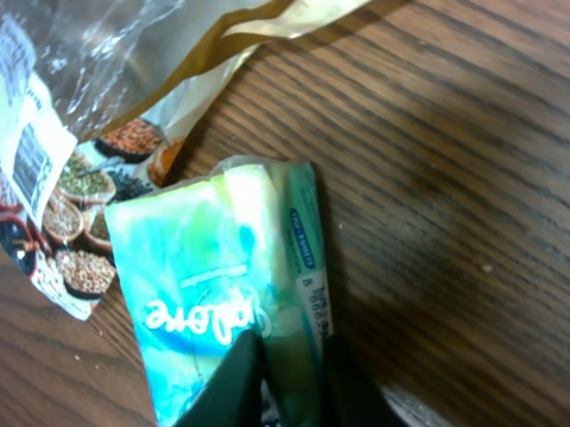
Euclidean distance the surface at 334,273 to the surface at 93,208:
69 mm
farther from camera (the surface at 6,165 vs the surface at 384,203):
the surface at 6,165
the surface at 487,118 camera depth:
86 mm
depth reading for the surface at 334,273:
105 mm
